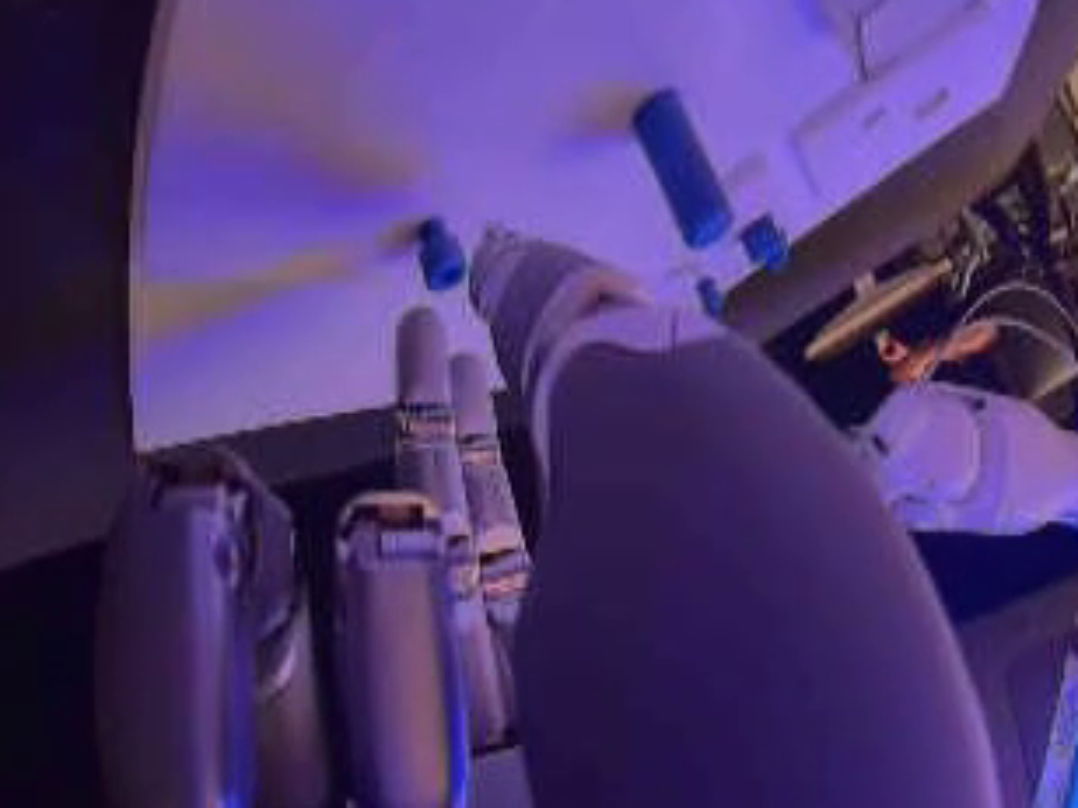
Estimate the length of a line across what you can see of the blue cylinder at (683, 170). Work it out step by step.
Physical size ≈ 4.2 cm
Opposite edges: (652, 99), (714, 240)
Apparent size = √((714 - 652)² + (240 - 99)²) = 154 px
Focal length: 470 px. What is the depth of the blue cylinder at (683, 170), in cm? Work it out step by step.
Depth = focal length · physical size / apparent size = 470 · 4.2 / 154 = 12.8 cm
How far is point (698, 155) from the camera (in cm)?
12.1
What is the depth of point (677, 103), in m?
0.127
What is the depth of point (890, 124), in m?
0.201
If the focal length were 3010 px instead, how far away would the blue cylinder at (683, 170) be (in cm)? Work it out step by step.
Depth = focal length · physical size / apparent size = 3010 · 4.2 / 154 = 82.1 cm
